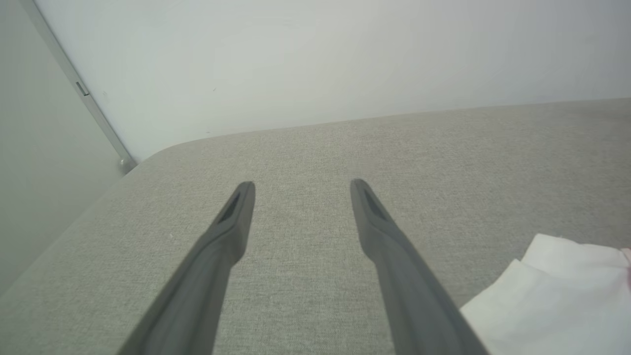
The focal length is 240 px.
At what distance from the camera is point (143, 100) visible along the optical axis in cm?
62.0

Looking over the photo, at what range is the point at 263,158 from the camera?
1.138ft

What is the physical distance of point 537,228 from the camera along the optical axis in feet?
0.61

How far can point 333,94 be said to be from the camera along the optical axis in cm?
58.5

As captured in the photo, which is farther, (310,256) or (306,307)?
(310,256)

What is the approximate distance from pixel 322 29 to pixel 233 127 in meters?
0.33

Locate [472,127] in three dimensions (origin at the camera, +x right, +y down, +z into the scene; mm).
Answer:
(222, -60, 335)

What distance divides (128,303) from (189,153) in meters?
0.27

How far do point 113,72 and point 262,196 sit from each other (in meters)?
0.60

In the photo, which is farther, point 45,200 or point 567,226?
point 45,200

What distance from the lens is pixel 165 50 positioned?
1.791ft

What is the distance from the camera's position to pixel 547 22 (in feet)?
1.54

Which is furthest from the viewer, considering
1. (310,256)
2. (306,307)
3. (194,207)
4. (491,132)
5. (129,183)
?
(129,183)

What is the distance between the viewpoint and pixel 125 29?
521mm

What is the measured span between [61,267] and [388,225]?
0.34 meters

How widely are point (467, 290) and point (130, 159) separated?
0.88m

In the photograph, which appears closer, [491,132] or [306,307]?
[306,307]

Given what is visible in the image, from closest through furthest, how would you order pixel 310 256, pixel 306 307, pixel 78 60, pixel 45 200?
pixel 306 307
pixel 310 256
pixel 45 200
pixel 78 60

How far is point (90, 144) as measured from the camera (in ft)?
1.99

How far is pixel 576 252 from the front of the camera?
160mm

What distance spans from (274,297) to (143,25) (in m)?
0.64

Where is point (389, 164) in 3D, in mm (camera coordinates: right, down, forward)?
(88, -6, 284)

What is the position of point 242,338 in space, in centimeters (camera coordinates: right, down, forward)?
(-4.9, 11.4, 15.9)
